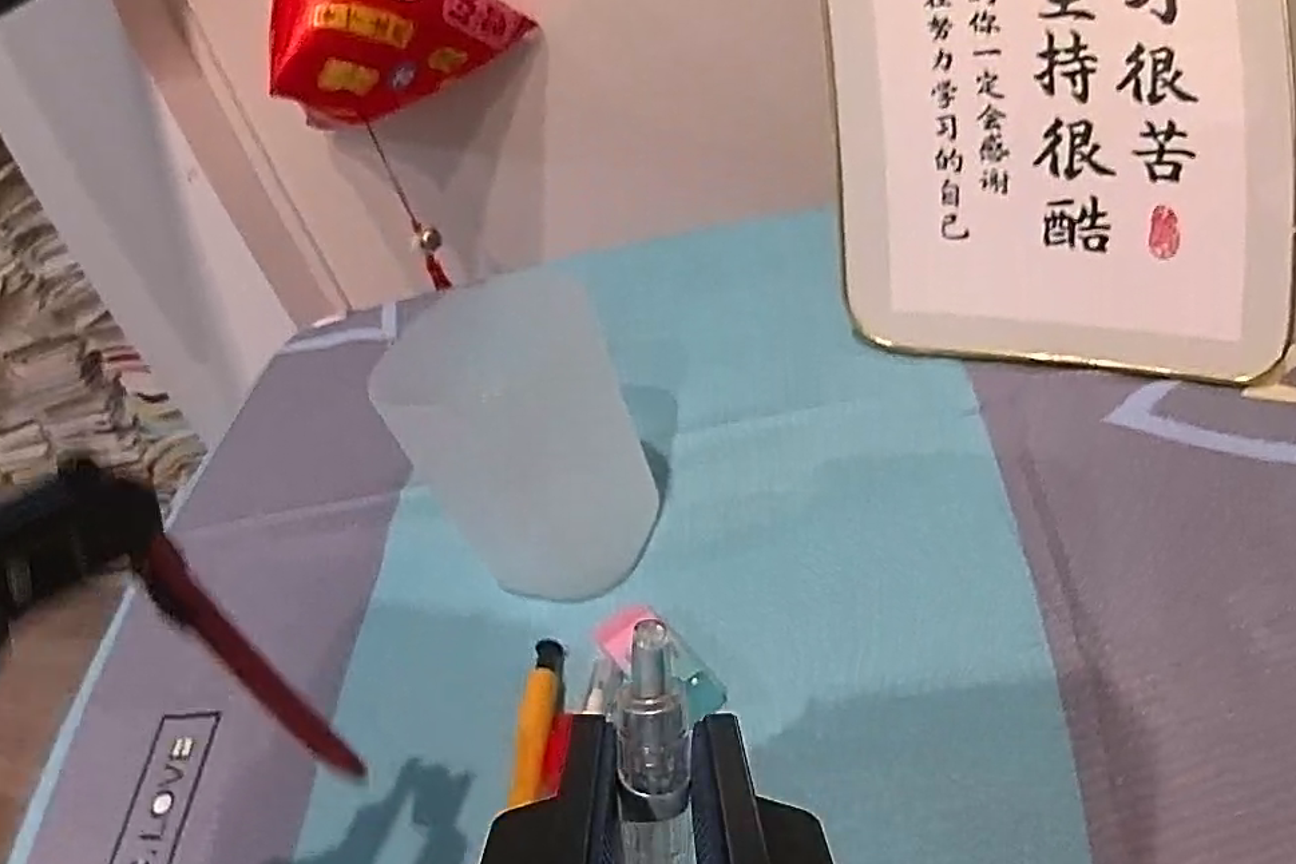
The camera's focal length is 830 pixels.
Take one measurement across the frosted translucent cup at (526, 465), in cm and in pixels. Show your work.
True span ≈ 12.0 cm
Edge pixels: (455, 288), (581, 603)
Apparent span = √((581 - 455)² + (603 - 288)²) = 339 px
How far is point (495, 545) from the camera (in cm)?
28.1
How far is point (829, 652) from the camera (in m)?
0.25
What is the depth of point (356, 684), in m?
0.30
